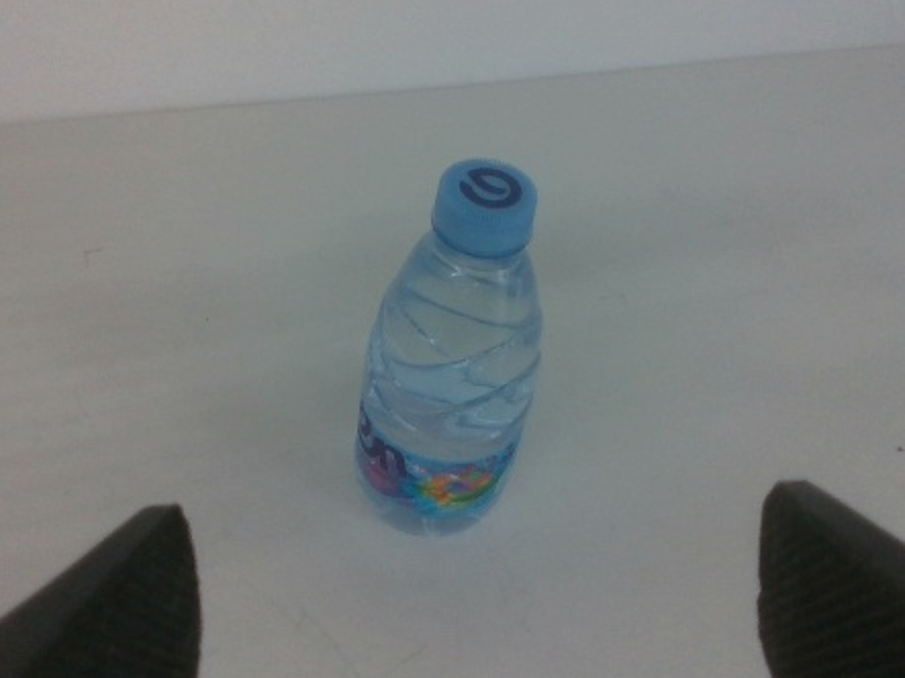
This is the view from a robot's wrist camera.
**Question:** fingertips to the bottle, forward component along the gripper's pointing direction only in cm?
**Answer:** 18

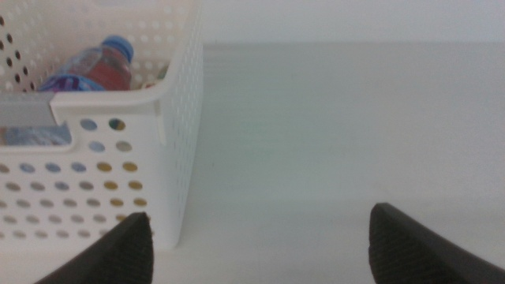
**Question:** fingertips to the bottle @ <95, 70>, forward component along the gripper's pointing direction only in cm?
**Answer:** 24

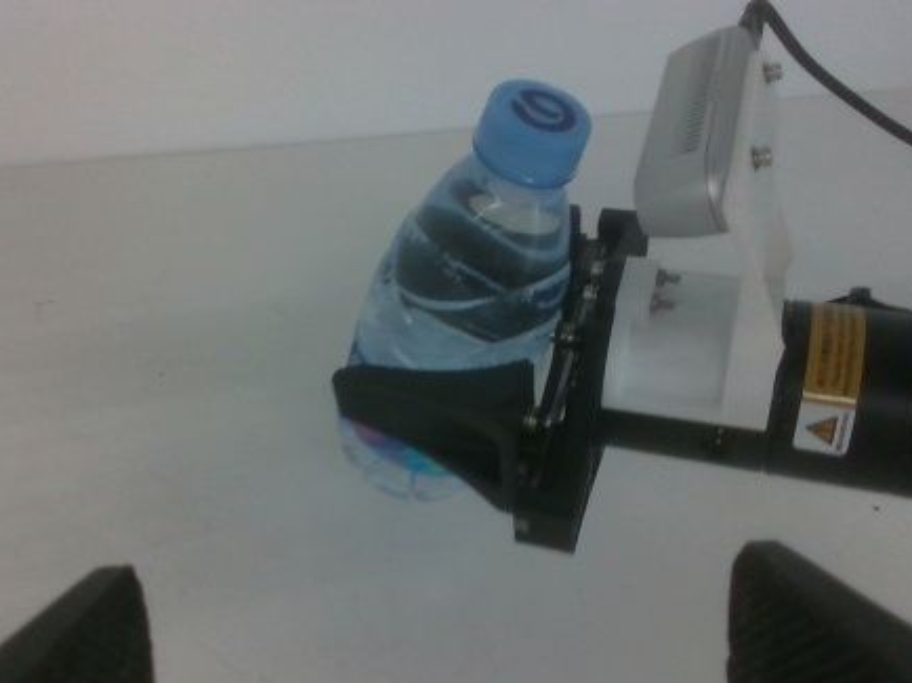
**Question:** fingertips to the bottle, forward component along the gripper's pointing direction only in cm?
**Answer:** 18

